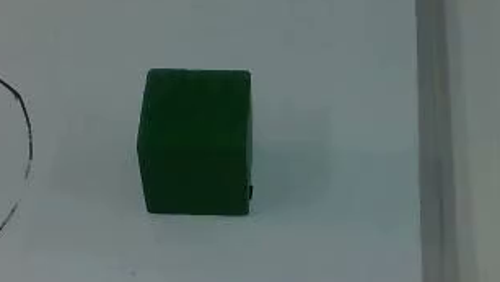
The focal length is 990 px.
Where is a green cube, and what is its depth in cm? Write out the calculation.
Position in the image: (194, 126)
Opposite edges: (194, 70), (194, 214)
Size in pixels = 214 − 70 = 144 px
Actual size ≈ 6.7 cm
Depth = focal length × actual size ÷ size in pixels = 990 × 6.7 ÷ 144 = 46.1 cm
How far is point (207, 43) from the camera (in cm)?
54.6
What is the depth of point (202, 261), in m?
0.452
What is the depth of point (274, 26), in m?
0.553
